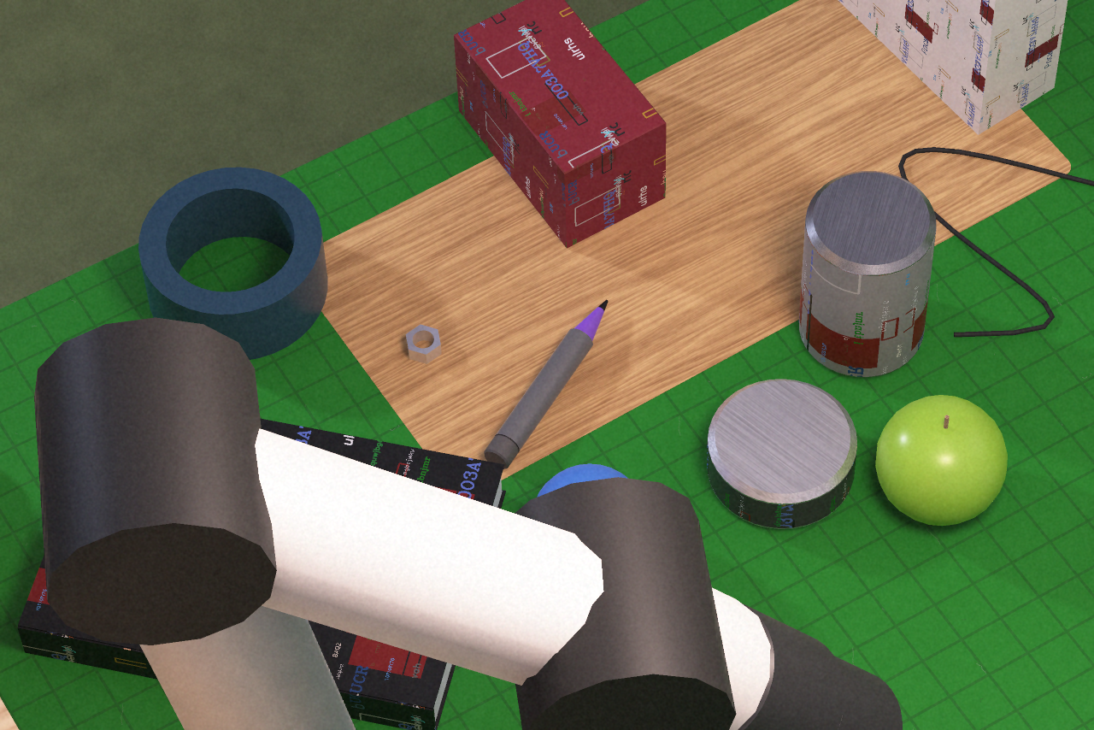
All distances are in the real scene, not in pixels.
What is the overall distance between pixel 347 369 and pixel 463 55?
20.7 cm

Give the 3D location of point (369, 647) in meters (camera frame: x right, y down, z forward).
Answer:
(-0.097, 0.155, 1.893)

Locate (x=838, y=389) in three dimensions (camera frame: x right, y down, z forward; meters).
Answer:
(0.170, 0.014, 2.018)

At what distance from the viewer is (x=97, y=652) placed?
6.262ft

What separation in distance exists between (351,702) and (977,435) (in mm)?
377

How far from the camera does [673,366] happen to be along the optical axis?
2.030 m

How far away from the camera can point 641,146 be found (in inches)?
80.44

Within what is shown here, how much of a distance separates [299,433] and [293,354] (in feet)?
0.267

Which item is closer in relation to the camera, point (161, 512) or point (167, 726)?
point (161, 512)

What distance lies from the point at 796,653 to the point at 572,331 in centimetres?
55.2

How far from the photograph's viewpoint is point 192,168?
3262 mm

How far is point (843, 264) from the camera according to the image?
6.350 ft

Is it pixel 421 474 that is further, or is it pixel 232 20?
pixel 232 20

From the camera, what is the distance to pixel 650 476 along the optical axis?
6.517 ft

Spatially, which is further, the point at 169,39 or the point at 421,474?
the point at 169,39

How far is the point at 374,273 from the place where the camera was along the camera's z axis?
2073 millimetres

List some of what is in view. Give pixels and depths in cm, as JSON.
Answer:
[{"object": "box", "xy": [561, 117], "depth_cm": 204.3}]

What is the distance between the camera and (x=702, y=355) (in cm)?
203.4
